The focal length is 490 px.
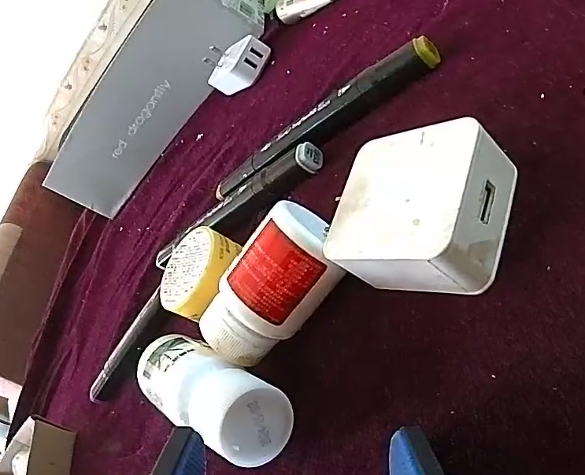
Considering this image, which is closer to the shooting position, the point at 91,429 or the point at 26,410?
the point at 91,429

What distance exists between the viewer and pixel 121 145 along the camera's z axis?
472 mm

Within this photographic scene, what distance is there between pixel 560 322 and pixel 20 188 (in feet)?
6.650

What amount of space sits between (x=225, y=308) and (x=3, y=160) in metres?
2.132

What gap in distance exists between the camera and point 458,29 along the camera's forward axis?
190 mm

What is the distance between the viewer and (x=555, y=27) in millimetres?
145

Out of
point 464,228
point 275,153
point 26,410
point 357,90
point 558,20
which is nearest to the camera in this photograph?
point 464,228

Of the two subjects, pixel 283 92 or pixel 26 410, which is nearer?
pixel 283 92

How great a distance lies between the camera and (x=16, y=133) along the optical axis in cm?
178.1

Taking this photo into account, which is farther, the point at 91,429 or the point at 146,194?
the point at 146,194

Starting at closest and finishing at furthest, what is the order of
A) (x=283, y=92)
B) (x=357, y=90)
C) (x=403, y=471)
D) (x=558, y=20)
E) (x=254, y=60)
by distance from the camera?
(x=403, y=471)
(x=558, y=20)
(x=357, y=90)
(x=283, y=92)
(x=254, y=60)

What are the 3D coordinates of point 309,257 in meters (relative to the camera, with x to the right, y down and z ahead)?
(0.006, 0.007, 0.156)

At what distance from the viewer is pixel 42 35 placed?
1.523 metres

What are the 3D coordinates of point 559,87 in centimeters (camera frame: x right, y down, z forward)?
(8.3, -5.1, 13.3)

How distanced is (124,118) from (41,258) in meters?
1.363

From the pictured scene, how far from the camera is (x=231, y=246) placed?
0.668ft

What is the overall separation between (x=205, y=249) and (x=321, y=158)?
0.220 ft

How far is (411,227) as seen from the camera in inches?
4.92

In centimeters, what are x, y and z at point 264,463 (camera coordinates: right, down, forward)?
(-1.0, 7.4, 14.8)

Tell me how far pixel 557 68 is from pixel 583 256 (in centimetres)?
7.0

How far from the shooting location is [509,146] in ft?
0.460

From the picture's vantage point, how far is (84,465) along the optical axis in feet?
0.987

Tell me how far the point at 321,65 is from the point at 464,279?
20.1cm
